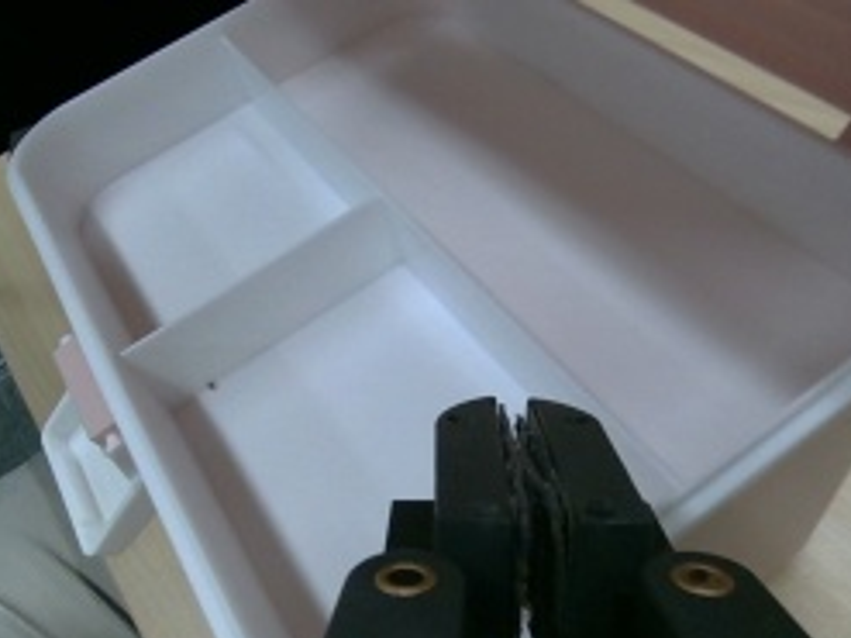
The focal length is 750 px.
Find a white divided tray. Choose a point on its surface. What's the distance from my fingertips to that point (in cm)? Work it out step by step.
Where the fingertips would meet: pixel (506, 457), depth ~ 11.2 cm
White divided tray: pixel (394, 208), depth ~ 19.3 cm
Forward = object depth - fingertip depth = 19.3 - 11.2 = 8.1 cm
Right of the fingertips ~ -2.2 cm
Down from the fingertips ~ -5.9 cm
Total distance = sqrt(forward**2 + right**2 + down**2) = sqrt(8.1**2 + (-2.2)**2 + (-5.9)**2) = 10.3 cm
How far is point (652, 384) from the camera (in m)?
0.17
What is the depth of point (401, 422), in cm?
18.0
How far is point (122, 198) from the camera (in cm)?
24.2
